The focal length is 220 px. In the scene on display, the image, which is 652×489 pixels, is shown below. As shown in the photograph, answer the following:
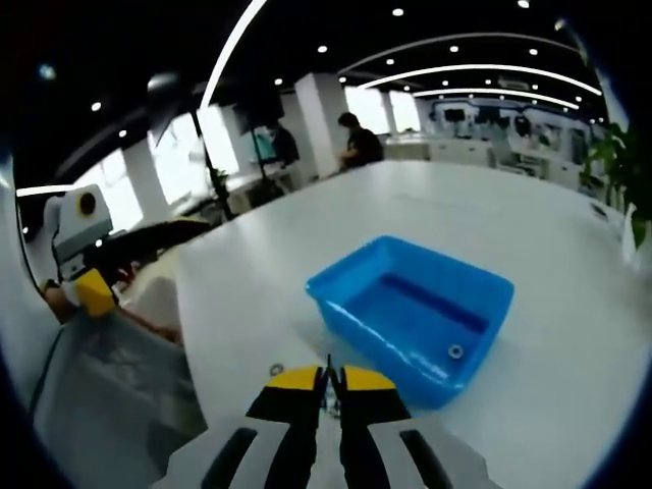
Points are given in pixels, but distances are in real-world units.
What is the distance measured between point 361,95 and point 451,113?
84.42 inches

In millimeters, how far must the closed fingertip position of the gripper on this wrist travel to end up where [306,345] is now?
95

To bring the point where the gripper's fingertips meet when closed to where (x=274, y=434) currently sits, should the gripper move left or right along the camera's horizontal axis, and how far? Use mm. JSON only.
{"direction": "left", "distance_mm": 20}

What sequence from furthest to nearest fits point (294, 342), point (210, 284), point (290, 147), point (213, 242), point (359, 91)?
1. point (359, 91)
2. point (290, 147)
3. point (213, 242)
4. point (210, 284)
5. point (294, 342)

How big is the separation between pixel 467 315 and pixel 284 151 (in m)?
2.281

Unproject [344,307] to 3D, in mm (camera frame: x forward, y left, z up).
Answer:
(244, -19, -54)

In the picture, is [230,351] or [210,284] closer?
[230,351]

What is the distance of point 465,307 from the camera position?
18.8 cm

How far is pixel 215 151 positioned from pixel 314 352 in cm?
427.1

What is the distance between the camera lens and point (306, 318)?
0.811ft

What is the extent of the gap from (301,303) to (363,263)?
9.5 centimetres

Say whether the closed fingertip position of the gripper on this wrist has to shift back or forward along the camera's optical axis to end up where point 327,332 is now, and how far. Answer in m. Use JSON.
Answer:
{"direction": "forward", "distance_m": 0.097}

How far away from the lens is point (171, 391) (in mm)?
163

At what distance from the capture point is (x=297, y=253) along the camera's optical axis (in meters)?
0.390

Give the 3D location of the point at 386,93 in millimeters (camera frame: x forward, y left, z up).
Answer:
(4235, -1517, 4377)

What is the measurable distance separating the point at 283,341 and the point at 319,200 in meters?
0.527

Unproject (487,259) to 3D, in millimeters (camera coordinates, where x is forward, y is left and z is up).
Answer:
(251, -230, 1)

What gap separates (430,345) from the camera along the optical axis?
0.174m

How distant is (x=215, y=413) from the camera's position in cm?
15.1

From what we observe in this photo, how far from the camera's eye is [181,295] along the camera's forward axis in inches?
14.02

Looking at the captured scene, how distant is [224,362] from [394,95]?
639.3 cm

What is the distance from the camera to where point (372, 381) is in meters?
0.085

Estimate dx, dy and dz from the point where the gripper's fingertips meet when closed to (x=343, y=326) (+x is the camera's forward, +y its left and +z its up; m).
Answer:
(0.063, -0.010, 0.002)

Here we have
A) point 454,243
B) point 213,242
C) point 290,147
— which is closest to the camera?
point 454,243

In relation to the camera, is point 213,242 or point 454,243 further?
point 213,242

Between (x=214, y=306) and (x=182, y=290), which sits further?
(x=182, y=290)

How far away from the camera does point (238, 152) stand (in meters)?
3.524
